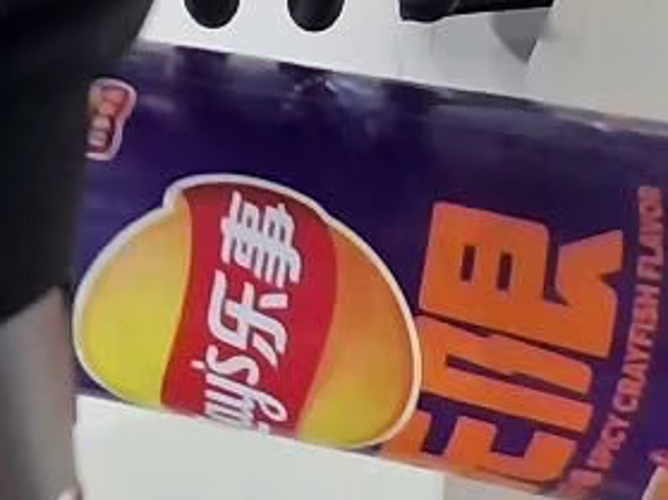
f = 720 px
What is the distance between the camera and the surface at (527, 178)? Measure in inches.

4.4

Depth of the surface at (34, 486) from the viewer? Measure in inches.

2.8

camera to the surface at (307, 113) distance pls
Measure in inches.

4.4

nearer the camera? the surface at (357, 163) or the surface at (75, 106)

surface at (75, 106)

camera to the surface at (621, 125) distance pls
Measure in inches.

4.6

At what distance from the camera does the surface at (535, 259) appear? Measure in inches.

4.4

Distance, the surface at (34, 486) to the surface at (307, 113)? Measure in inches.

2.6

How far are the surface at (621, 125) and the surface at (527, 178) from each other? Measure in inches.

0.7

